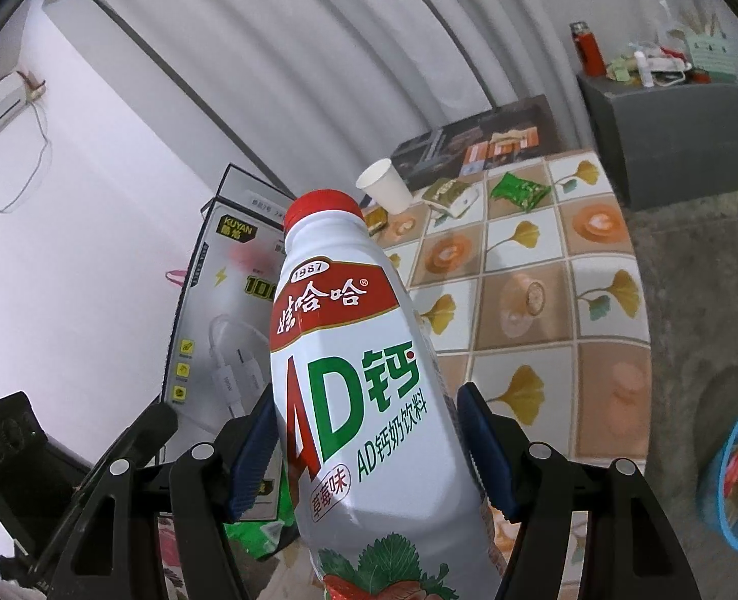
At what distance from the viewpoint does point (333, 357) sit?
0.090 metres

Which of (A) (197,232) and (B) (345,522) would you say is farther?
(A) (197,232)

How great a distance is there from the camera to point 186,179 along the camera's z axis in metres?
1.101

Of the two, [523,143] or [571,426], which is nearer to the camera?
[571,426]

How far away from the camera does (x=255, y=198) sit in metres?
0.160

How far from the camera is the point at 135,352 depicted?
49.61 inches

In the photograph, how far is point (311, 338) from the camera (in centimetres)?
9.3

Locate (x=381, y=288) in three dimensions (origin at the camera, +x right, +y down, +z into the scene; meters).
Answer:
(0.004, -0.004, 0.107)

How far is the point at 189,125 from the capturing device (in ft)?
3.449

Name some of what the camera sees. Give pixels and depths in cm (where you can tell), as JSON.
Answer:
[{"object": "box", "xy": [224, 324], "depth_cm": 14.9}, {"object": "white AD calcium milk bottle", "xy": [356, 385], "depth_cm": 8.5}, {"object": "grey cabinet", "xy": [671, 126]}]

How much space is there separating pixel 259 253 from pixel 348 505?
13.5 cm

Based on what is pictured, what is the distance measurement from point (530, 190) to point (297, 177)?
1.205 m

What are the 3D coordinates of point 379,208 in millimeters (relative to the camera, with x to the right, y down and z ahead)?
(20, -173, 574)

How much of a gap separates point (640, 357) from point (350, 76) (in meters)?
1.144

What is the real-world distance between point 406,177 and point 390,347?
0.755 metres

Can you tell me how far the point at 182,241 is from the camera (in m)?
1.464

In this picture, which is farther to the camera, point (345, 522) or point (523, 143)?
point (523, 143)

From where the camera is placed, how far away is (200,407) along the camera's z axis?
13.5 centimetres
